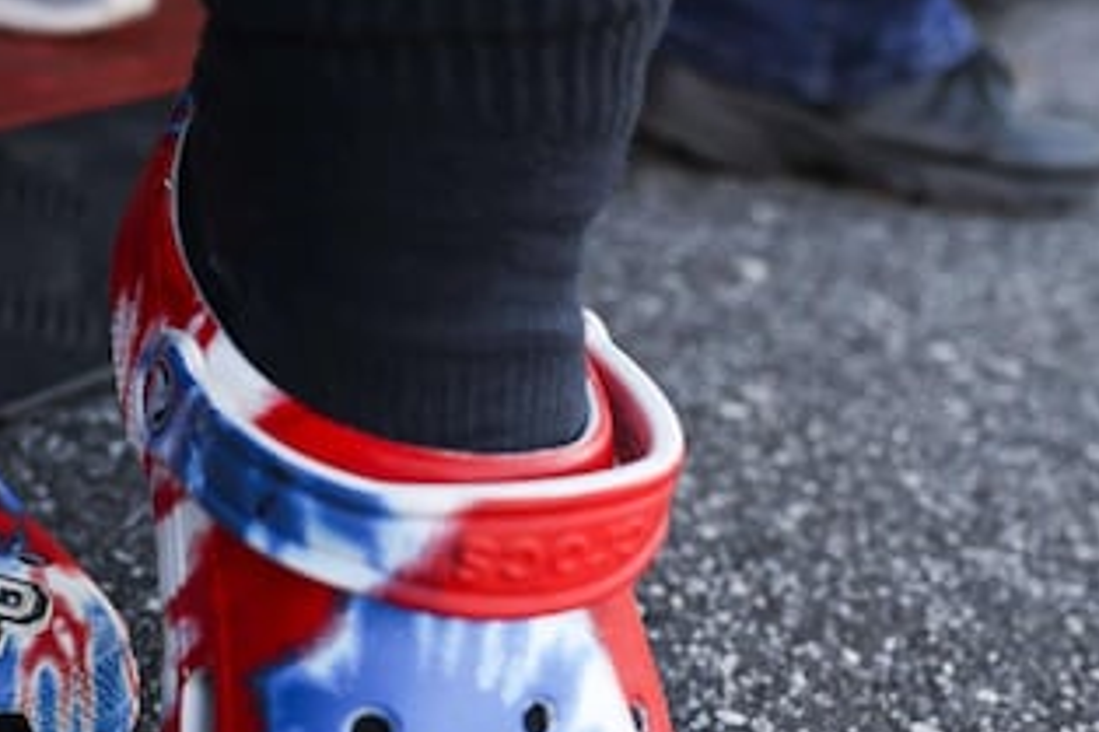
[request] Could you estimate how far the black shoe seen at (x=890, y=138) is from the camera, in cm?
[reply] 112.7
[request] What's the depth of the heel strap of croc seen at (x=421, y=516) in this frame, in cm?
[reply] 50.8
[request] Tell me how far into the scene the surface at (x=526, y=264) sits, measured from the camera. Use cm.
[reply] 53.5
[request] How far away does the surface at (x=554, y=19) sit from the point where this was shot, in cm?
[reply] 50.1
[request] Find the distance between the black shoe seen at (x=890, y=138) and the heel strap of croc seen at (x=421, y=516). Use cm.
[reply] 67.5
